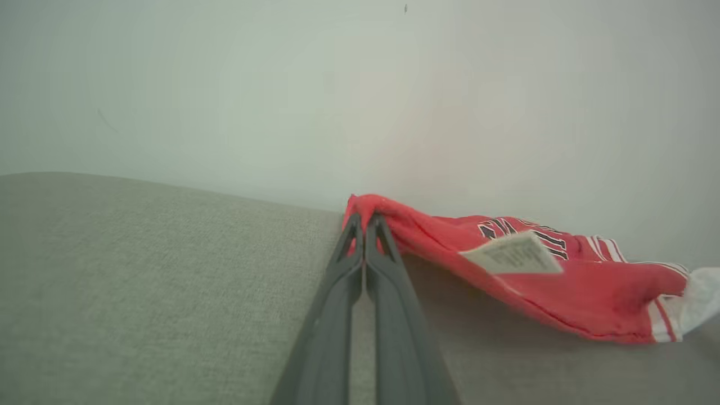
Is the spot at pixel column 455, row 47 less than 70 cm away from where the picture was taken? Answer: Yes.
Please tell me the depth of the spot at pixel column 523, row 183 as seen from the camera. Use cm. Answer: 48.0 cm.
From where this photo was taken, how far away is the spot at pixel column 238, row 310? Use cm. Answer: 16.7 cm.
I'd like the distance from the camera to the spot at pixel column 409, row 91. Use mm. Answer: 403 mm.
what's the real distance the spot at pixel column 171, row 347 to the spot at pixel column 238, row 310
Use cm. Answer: 3.9 cm.
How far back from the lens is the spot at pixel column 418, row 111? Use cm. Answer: 41.7 cm.
